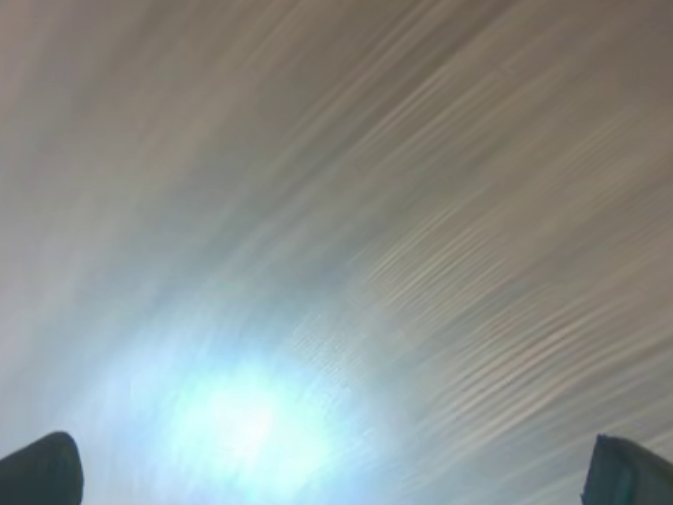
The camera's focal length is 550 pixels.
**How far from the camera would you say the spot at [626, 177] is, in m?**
Close to 0.209 m.

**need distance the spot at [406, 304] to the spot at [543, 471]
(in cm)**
About 9.1 cm.

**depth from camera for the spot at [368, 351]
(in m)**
About 0.259 m from the camera.

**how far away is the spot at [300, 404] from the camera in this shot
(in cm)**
The camera is 27.7 cm from the spot at [300, 404].

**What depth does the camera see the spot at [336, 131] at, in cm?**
Somewhere near 25.9 cm.

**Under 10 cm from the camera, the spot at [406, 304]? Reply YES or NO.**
NO

